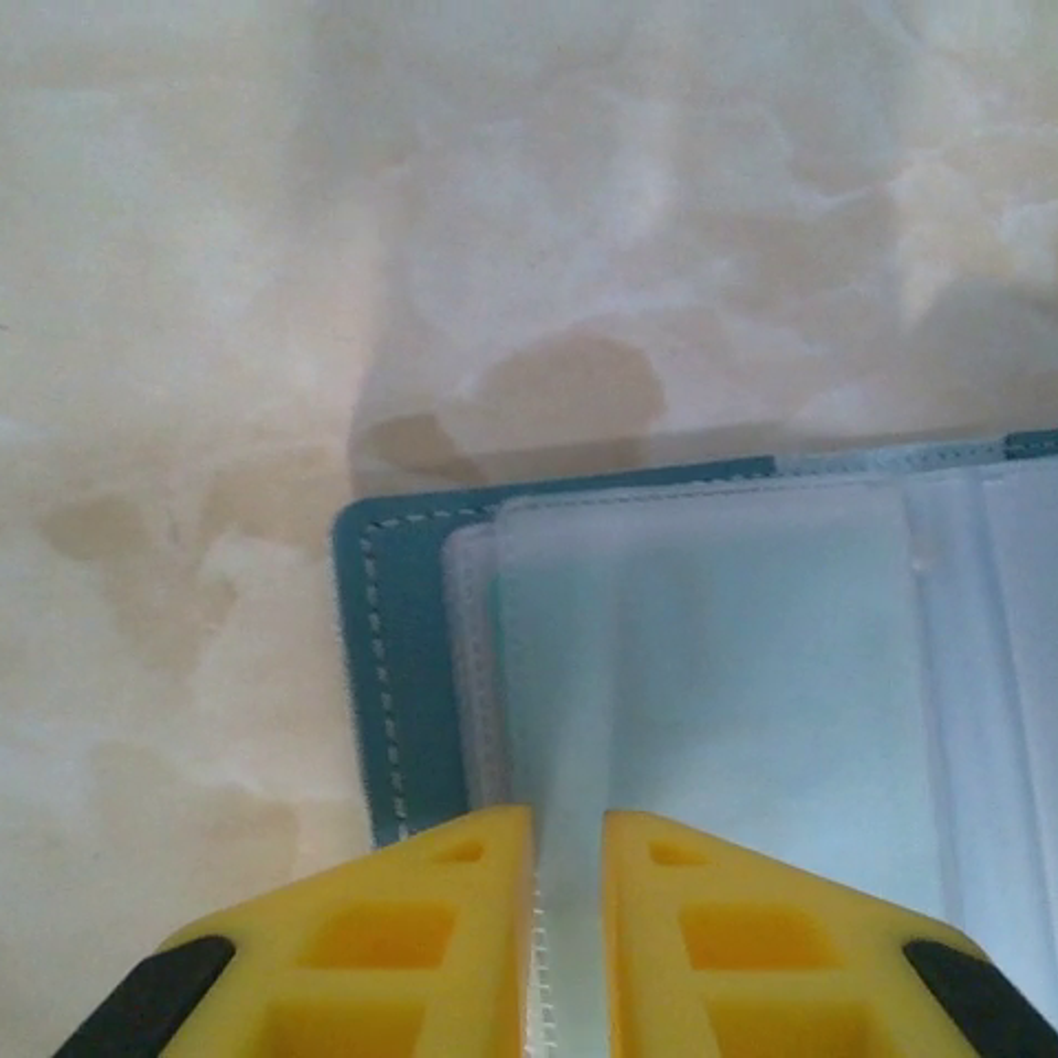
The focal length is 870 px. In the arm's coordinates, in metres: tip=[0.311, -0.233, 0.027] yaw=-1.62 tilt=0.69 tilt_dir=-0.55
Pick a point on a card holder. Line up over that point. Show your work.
Card holder: pixel (413, 660)
Where the gripper would land: (559, 847)
Error right in the picture: about -0.016 m
Error up in the picture: about 0.020 m
Picture right, in the arm's axes = (cos(yaw), sin(yaw)) = (cos(-1.62), sin(-1.62)) = (-0.049, -0.999)
Picture up, in the arm's axes = (-sin(yaw), cos(yaw)) = (0.999, -0.049)
Move = error right * picture right + error up * picture up = -0.016 * (-0.049, -0.999) + 0.020 * (0.999, -0.049) = (0.021, 0.015) m
New position = tip + move = (0.311, -0.233) + (0.021, 0.015) = (0.332, -0.218) m
Length of the move = sqrt(0.021^2 + 0.015^2) = 0.026 m
Lined up before the move (within 0.02 m)? 0.026 >= 0.02, so no
